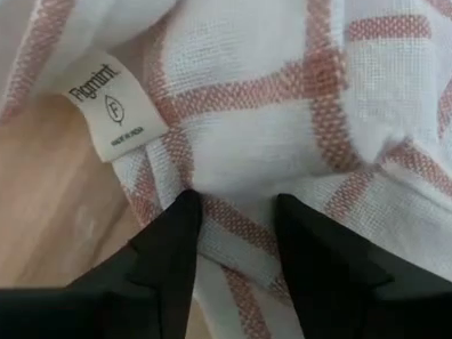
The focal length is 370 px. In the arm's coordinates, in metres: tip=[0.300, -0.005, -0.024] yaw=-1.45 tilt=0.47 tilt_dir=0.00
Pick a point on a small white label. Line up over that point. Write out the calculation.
Small white label: at (109, 104)
Where the gripper would land: (240, 217)
Offset right in the picture: about -0.037 m
Offset up in the picture: about 0.033 m
Picture right, in the arm's axes = (cos(yaw), sin(yaw)) = (cos(-1.45), sin(-1.45)) = (0.121, -0.993)
Picture up, in the arm's axes = (-sin(yaw), cos(yaw)) = (0.993, 0.121)
Move = offset right * picture right + offset up * picture up = -0.037 * (0.121, -0.993) + 0.033 * (0.993, 0.121) = (0.028, 0.041) m
Goal = tip + move = (0.300, -0.005) + (0.028, 0.041) = (0.328, 0.036) m
Distance to move = sqrt(0.028^2 + 0.041^2) = 0.050 m
Lined up to begin with (within 0.02 m)? 0.050 >= 0.02, so no
